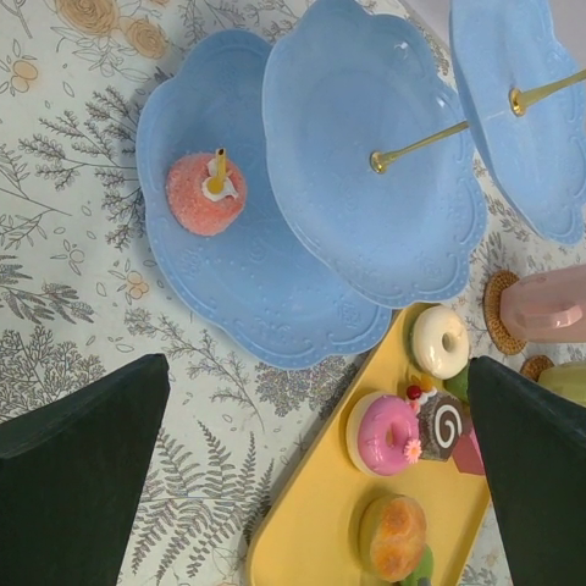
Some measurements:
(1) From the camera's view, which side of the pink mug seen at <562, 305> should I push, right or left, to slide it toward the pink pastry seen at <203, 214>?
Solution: Right
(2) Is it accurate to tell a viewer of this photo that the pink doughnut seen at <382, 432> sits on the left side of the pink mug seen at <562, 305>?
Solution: Yes
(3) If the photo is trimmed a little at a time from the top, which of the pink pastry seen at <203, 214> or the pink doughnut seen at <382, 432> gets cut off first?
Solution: The pink pastry
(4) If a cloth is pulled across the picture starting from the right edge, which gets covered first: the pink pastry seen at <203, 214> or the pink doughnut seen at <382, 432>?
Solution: The pink doughnut
